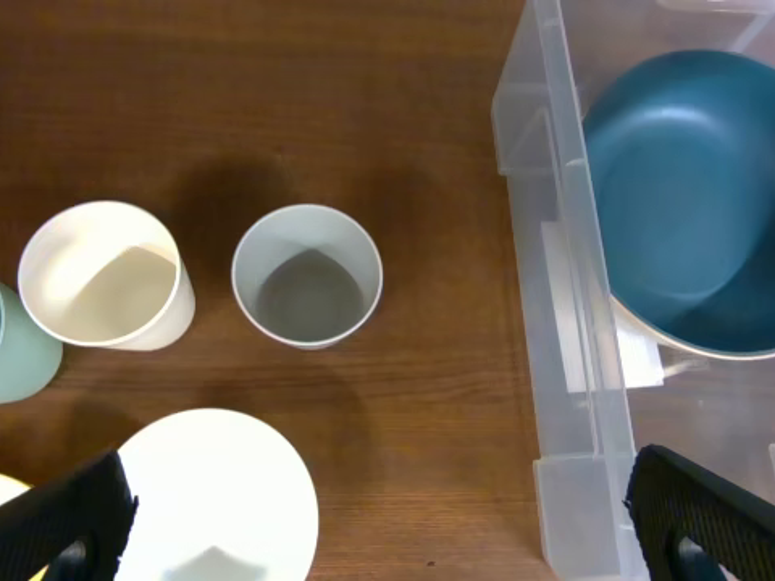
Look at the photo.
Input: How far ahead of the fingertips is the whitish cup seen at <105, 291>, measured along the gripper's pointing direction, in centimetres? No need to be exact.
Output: 22 cm.
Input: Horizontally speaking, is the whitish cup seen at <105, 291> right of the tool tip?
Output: No.
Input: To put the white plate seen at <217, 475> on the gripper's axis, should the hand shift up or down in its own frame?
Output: Down.
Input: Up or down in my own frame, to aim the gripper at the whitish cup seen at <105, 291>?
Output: Down.
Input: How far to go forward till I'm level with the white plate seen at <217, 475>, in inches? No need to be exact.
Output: 6 in.
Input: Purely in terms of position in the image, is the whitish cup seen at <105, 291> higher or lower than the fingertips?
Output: Higher.
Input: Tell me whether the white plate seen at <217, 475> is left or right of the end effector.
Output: Left.
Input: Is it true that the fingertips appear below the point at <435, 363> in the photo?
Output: Yes.
